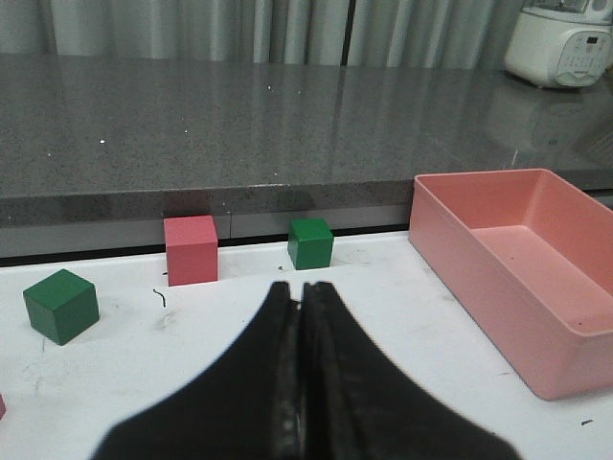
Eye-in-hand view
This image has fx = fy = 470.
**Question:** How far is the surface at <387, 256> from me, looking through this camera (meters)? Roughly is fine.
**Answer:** approximately 0.67 m

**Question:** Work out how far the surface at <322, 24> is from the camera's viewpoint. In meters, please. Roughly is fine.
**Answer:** approximately 1.18 m

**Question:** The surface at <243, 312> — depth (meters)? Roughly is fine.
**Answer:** approximately 0.54 m

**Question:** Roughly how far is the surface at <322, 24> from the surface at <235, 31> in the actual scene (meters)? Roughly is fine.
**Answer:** approximately 0.22 m

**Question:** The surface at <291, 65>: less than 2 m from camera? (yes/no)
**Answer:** yes

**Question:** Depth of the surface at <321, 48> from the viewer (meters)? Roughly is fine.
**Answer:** approximately 1.21 m

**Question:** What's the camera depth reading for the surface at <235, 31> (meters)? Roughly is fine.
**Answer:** approximately 1.14 m

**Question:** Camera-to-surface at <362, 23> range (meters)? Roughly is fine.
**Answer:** approximately 1.20 m

